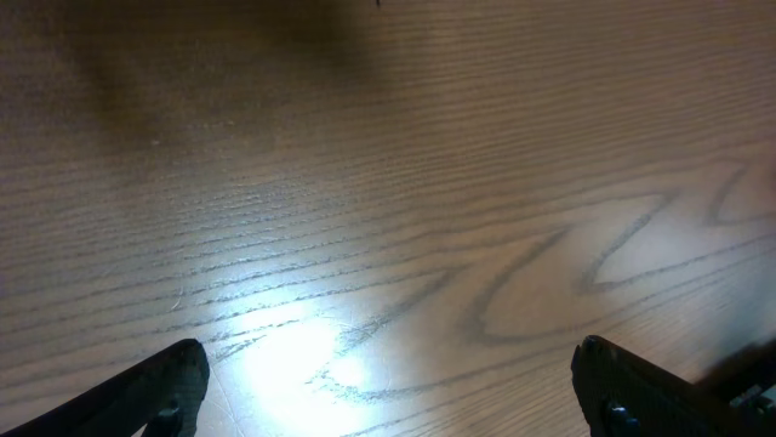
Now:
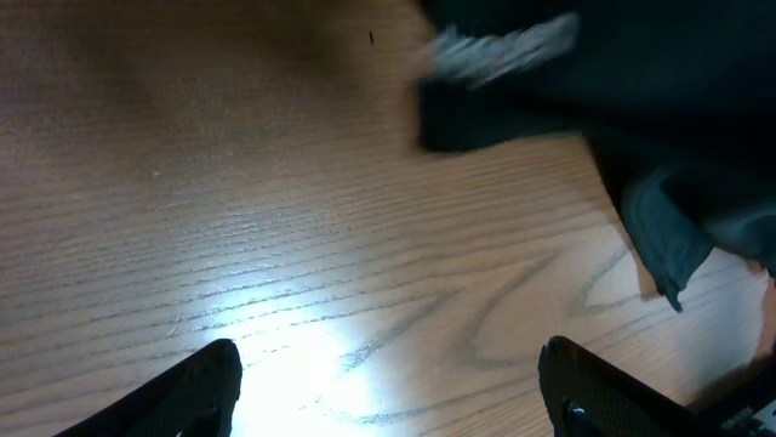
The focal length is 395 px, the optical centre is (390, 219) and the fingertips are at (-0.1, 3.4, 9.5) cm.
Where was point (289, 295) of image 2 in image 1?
[294, 269]
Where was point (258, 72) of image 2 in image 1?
[259, 35]
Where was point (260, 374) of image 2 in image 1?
[264, 348]
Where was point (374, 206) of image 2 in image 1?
[381, 178]
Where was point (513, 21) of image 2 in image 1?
out of view
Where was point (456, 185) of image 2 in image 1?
[465, 156]
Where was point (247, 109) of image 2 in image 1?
[248, 76]
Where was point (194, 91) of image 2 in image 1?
[192, 56]
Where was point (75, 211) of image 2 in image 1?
[73, 181]
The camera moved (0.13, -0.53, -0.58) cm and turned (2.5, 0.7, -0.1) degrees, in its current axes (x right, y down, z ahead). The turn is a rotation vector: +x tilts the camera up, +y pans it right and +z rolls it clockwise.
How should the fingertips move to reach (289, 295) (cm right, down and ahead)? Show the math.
Same point in image 1: (294, 269)
Lens distortion: small
Corrected for the turn = (294, 269) rotated by (-2.5, -0.7, 0.1) degrees = (288, 287)
Disparity in y = 287 - 295 = -8 px, too small to triangulate
Depth: about 19.5 cm
Right of the camera = (x - centre x) * depth / focal length = (289 - 390) * 19.5 / 395 = -5.0 cm
Down from the camera = (y - centre y) * depth / focal length = (295 - 219) * 19.5 / 395 = 3.8 cm
Offset = (right, down, depth) - fingertips = (-5.0, 3.8, 19.5) - (-0.1, 3.4, 9.5) = (-4.9, 0.4, 10.0) cm
Between the fingers? no
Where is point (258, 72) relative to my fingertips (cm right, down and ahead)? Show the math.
Same point in image 1: (259, 35)
Lens distortion: small
Corrected for the turn = (259, 35) rotated by (-2.5, -0.7, 0.1) degrees = (256, 55)
Disparity in y = 55 - 72 = -17 px
Pixels from centre = 55 - 219 = -164 px
Depth = (focal length * move down - pixels from centre * move ahead) / disparity = (395 * (-0.53) - (-164) * (-0.58)) / (-17) = (-209.35 - 95.12) / (-17) = -304.47 / (-17) = 17.9 cm
Right of the camera = (x - centre x) * depth / focal length = (258 - 390) * 17.9 / 395 = -6.0 cm
Down from the camera = (y - centre y) * depth / focal length = (72 - 219) * 17.9 / 395 = -6.7 cm
Offset = (right, down, depth) - fingertips = (-6.0, -6.7, 17.9) - (-0.1, 3.4, 9.5) = (-5.9, -10.1, 8.4) cm
Between the fingers? no
